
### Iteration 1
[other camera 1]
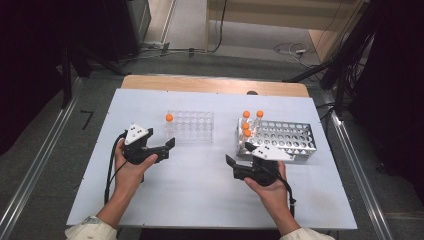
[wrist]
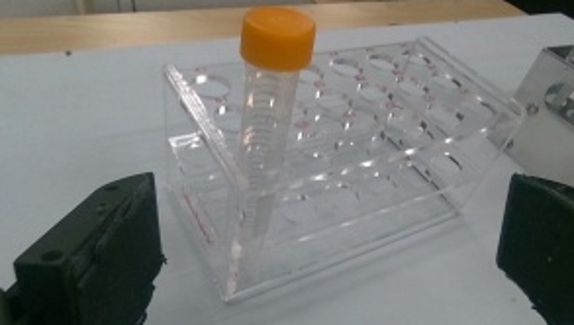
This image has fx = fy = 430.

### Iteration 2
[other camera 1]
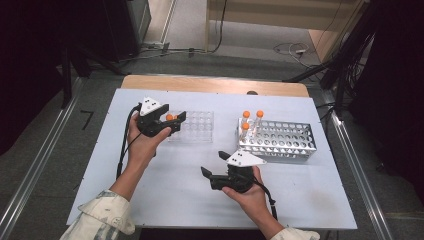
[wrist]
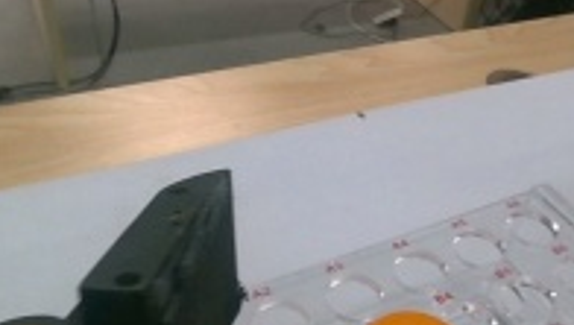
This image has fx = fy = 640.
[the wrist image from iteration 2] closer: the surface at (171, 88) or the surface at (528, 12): surface at (171, 88)
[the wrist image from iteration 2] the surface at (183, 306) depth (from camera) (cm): 7.9
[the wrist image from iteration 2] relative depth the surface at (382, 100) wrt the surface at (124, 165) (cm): 9.9
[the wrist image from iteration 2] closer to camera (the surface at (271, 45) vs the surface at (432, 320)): surface at (432, 320)
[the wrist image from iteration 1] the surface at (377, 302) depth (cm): 19.8
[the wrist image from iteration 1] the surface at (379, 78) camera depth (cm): 21.2
